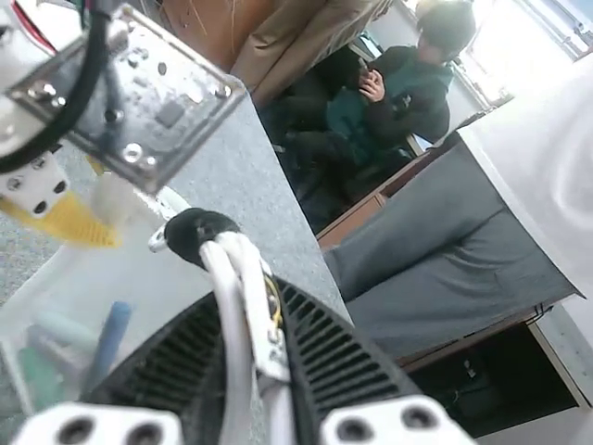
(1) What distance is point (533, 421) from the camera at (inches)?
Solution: 56.9 inches
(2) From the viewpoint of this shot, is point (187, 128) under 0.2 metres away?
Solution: Yes
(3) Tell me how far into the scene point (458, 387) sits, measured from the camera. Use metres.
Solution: 1.623 metres
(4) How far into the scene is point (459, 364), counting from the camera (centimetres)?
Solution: 161.4 centimetres
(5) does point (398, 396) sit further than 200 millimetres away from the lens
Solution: No
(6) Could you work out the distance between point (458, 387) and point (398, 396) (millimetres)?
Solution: 1770 millimetres
